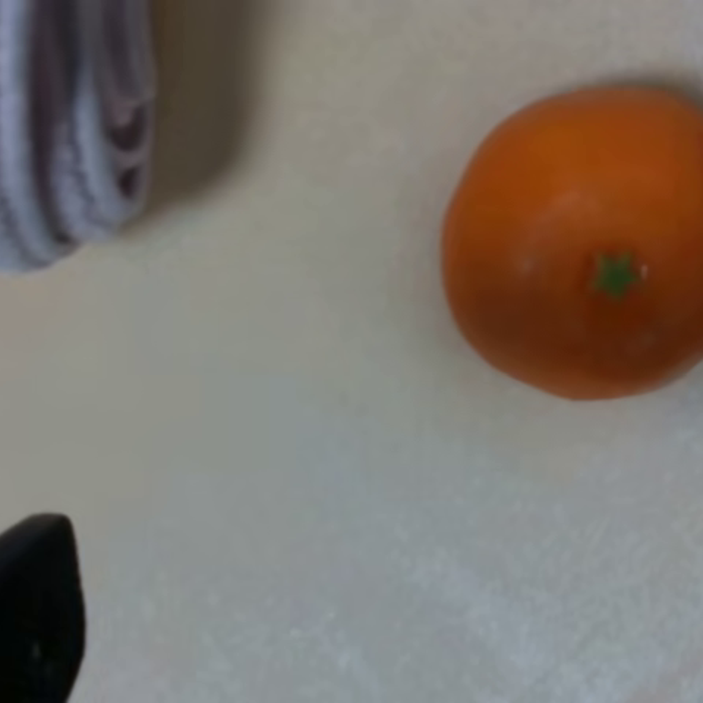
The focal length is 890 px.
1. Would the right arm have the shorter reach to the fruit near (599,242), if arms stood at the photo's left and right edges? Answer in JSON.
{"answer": "yes"}
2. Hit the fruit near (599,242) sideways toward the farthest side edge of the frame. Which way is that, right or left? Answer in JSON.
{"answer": "left"}
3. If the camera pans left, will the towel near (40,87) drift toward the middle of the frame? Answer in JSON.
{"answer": "yes"}
